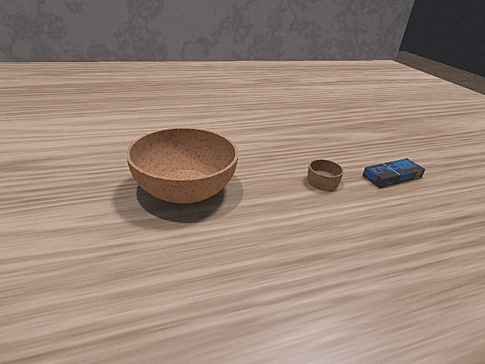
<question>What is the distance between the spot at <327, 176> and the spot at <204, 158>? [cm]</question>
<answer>13.7 cm.</answer>
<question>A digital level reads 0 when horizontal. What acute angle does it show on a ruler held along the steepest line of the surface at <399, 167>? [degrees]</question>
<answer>0 deg.</answer>
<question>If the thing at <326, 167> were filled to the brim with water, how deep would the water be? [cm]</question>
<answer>1.4 cm.</answer>
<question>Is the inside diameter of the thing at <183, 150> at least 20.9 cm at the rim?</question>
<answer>No.</answer>
